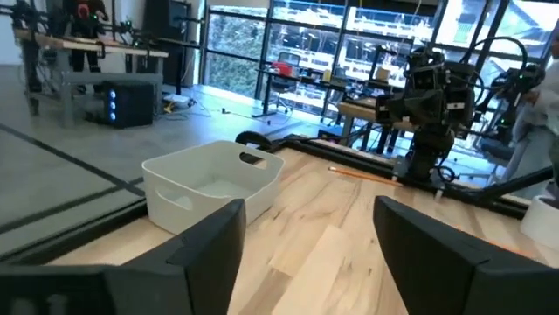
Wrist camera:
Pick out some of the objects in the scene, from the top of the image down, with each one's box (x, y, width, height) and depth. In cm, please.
1. wooden workbench: [13, 28, 156, 30]; 264.6 cm
2. black office chair: [270, 52, 30, 61]; 481.5 cm
3. red object: [272, 62, 20, 14]; 458.5 cm
4. black office chair: [321, 66, 25, 60]; 453.7 cm
5. black desk: [252, 69, 95, 49]; 426.6 cm
6. black computer tower: [102, 81, 54, 48]; 307.5 cm
7. white plastic bin: [142, 141, 143, 93]; 32.5 cm
8. wooden workbench: [52, 149, 507, 166]; 39.8 cm
9. white cylindrical container: [521, 196, 38, 54]; 54.1 cm

